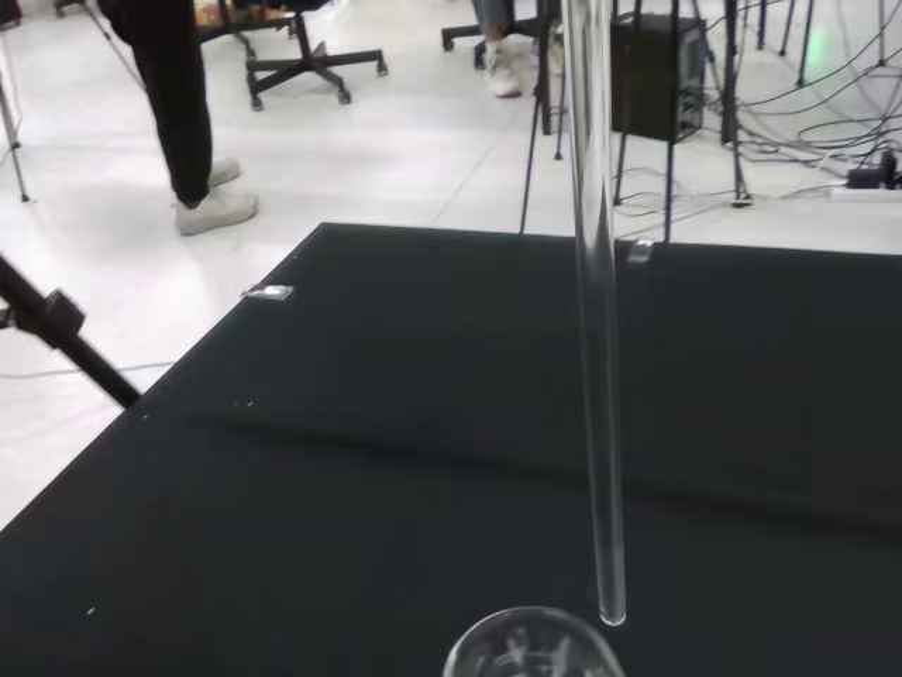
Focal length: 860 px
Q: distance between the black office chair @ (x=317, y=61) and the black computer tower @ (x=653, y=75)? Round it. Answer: Straight line: 159 cm.
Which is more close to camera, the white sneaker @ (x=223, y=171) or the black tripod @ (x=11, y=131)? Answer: Going with the white sneaker.
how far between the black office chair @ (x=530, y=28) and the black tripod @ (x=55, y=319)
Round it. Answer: About 330 cm, straight-line.
